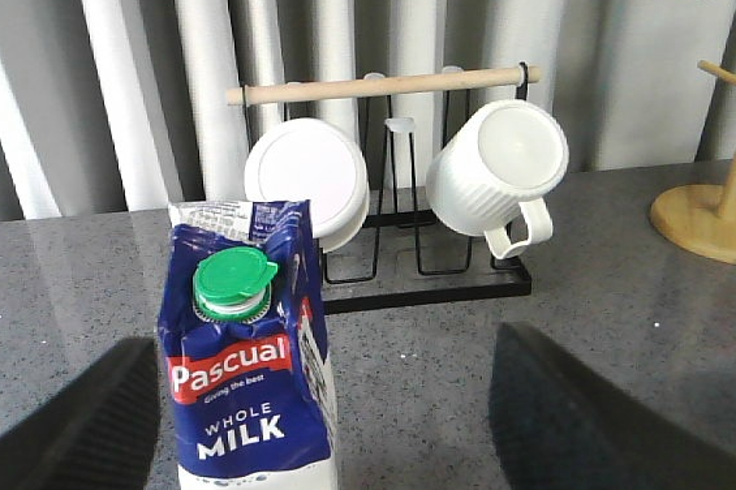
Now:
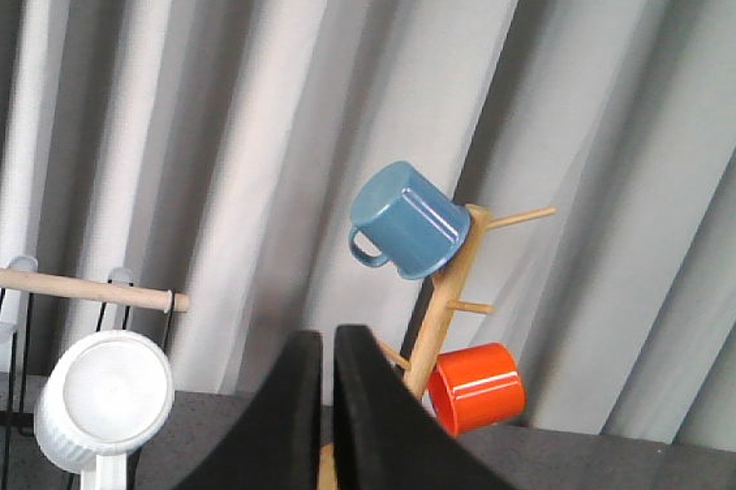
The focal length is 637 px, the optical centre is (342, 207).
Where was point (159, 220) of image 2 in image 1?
[452, 24]
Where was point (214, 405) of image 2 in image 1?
hidden
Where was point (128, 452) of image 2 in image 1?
[544, 196]
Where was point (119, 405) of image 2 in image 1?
[525, 159]
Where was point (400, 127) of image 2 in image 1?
out of view
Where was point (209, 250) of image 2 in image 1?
[507, 39]
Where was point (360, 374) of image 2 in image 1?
on the gripper
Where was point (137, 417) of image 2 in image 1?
[544, 166]
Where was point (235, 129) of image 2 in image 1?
out of view
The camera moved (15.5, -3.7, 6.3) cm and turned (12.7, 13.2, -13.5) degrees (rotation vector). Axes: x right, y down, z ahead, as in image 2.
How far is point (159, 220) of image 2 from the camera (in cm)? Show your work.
In image 1: (452, 24)
Lens distortion: small
Corrected for the turn = (452, 24) rotated by (-12.7, -13.2, 13.5) degrees = (325, 183)
Parallax in x = 325 − 159 = 166 px
Pixels from centre = 325 − 342 = -17 px
Depth = (focal length × move right − pixels from centre × move ahead) ÷ parallax = (637 × 15.5 − (-17) × 6.3) ÷ 166 = (9873.5 − (-107.1)) ÷ 166 = 9980.6 ÷ 166 = 60.1 cm
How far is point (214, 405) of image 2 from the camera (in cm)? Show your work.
In image 1: hidden, so can't triangulate
Depth by eye ≈ 65.6 cm
